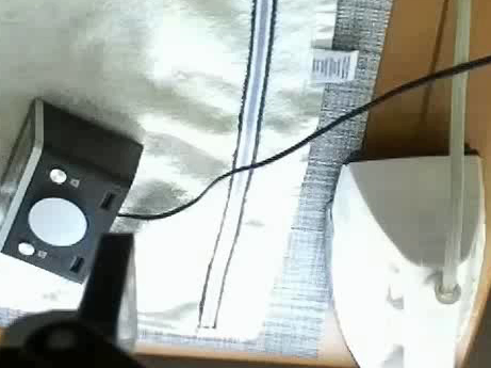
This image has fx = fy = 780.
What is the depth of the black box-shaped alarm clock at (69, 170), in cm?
54.2
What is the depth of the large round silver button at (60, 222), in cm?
51.6
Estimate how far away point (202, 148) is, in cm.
56.9
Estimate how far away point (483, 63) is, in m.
0.510
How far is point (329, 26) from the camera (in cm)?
52.6
